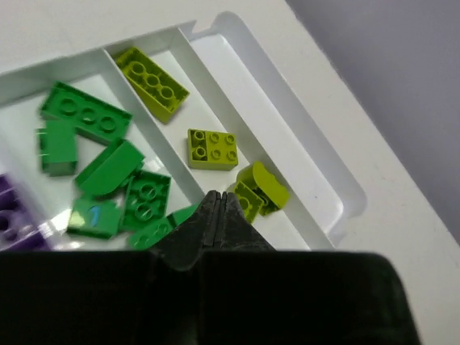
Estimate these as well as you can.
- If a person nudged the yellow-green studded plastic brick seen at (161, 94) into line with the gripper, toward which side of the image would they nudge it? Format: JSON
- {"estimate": "right"}
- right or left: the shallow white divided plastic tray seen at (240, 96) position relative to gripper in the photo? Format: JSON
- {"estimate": "right"}
